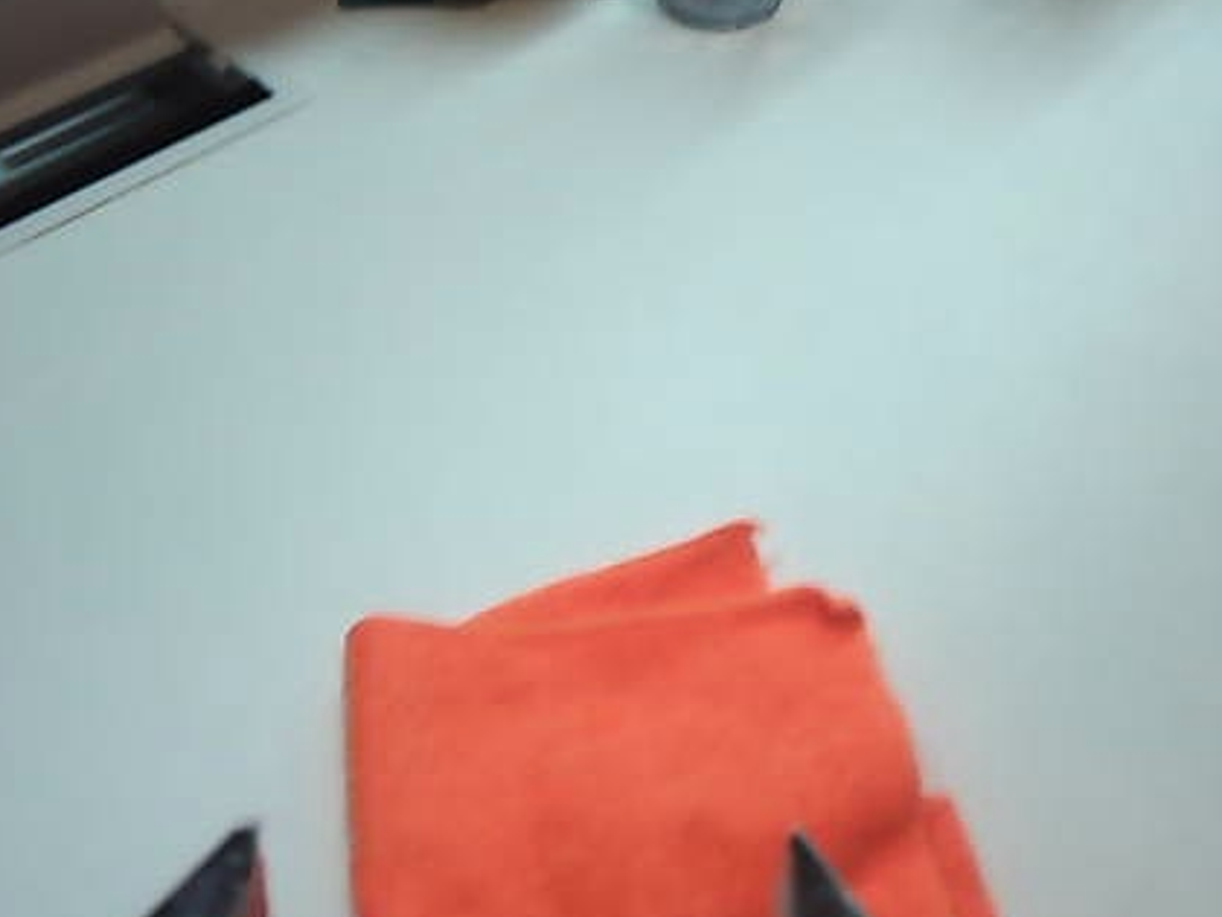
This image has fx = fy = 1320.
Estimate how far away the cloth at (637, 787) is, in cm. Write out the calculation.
True span ~ 15.5 cm
Opposite edges: (347, 787), (926, 787)
Span in pixels = 926 - 347 = 579 px
Distance = focal length * true span / span in pixels = 1320 * 15.5 / 579 = 35.3 cm
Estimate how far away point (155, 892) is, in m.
0.355
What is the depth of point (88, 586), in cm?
42.2
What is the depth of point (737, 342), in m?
0.489
